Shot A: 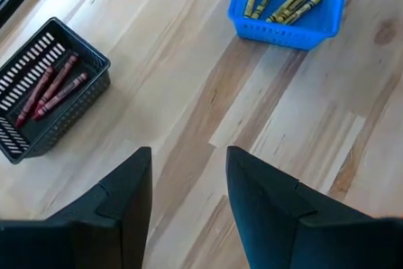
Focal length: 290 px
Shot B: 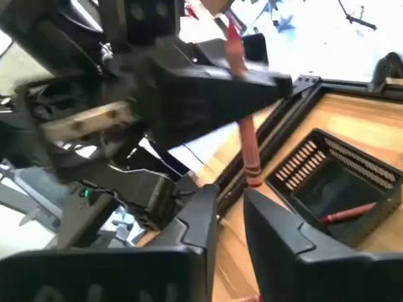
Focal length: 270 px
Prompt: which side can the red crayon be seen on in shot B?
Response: right

